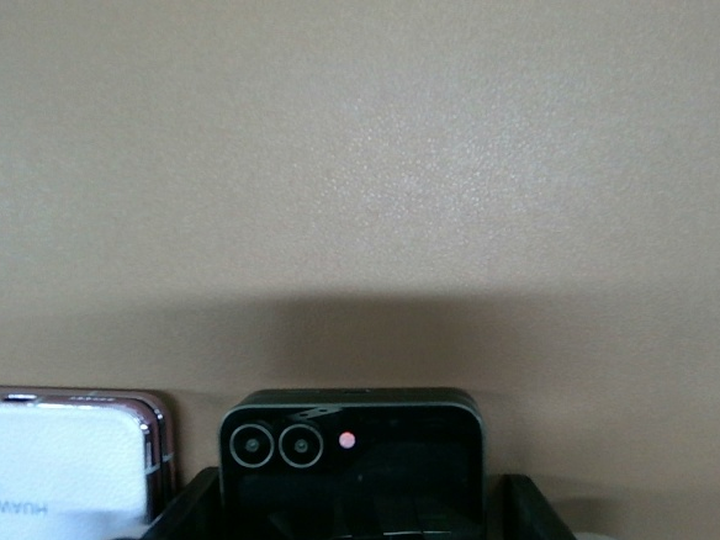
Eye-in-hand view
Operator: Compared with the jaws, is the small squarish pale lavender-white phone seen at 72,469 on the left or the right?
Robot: Left.
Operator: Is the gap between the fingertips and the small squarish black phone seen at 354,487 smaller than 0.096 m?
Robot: Yes.
